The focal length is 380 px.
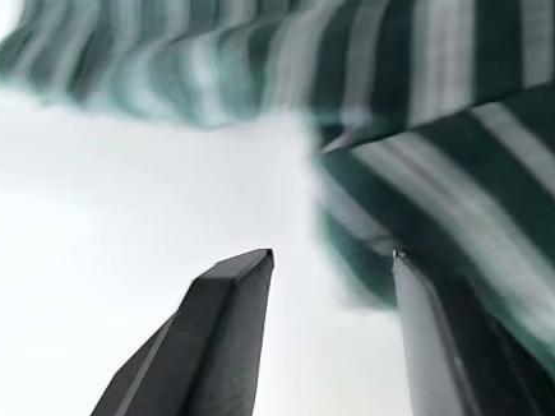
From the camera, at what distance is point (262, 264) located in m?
0.085

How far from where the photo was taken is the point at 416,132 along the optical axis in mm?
102

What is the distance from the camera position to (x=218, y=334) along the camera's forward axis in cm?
6.4

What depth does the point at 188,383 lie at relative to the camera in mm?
58

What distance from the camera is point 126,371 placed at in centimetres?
6.2

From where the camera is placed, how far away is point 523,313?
0.286ft

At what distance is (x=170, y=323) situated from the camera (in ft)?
0.219

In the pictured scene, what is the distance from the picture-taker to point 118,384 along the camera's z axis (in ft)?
0.202

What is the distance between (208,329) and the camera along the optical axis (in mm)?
64
